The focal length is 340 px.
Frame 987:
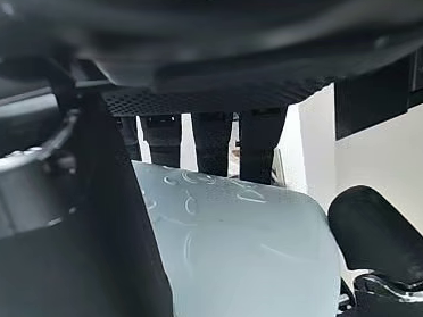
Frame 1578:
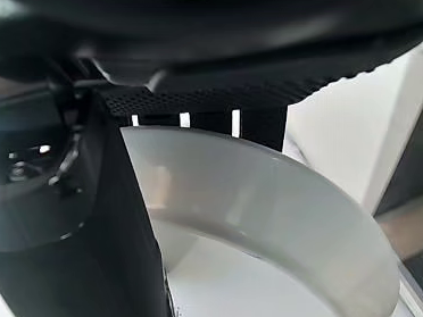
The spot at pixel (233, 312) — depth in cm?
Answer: 15
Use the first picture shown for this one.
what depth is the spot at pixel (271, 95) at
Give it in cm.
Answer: 9
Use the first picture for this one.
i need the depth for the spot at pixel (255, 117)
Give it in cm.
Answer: 14
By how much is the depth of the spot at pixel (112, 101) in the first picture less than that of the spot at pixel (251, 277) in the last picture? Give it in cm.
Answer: 4
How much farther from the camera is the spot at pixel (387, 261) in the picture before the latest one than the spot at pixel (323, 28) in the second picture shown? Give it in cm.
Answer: 6
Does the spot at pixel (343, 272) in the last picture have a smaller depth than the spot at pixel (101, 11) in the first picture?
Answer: No
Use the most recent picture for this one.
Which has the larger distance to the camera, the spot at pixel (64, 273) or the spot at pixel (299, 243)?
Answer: spot at pixel (299, 243)
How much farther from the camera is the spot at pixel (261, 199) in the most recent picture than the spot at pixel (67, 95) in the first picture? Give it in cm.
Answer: 7
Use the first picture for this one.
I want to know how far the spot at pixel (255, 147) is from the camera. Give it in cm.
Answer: 14
